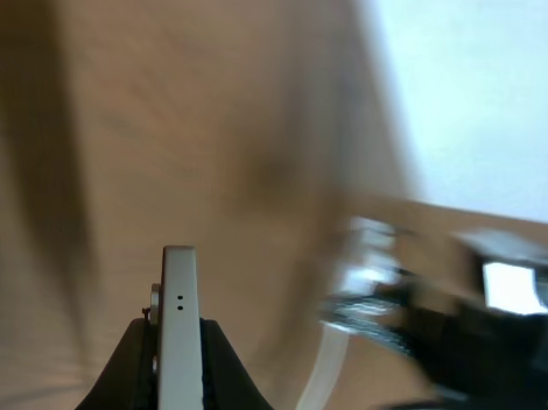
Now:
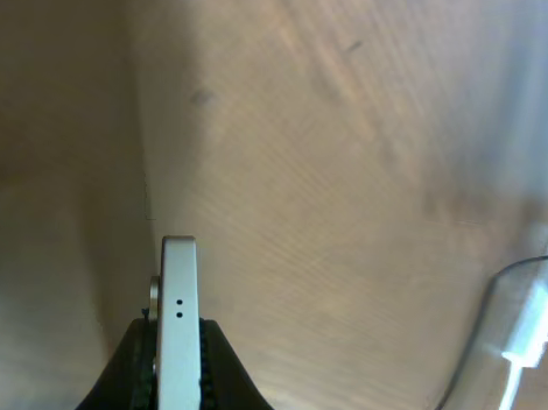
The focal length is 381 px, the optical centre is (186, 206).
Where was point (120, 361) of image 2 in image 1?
on the gripper
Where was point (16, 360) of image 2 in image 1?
out of view
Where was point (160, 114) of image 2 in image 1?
out of view
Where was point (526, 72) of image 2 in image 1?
[302, 100]
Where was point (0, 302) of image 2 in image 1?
out of view
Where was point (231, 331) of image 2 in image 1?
[35, 324]
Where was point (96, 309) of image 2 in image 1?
out of view
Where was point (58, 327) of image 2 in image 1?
out of view
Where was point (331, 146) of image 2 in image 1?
[119, 165]
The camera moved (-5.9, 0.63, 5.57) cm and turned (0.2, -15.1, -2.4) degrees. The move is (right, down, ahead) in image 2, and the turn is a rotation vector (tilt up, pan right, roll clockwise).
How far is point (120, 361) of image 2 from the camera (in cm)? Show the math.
Match in image 1: it moves with the camera, so can't triangulate
Depth ≈ 7.2 cm
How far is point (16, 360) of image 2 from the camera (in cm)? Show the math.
Match in image 1: out of view, so can't triangulate
Depth ≈ 14.4 cm
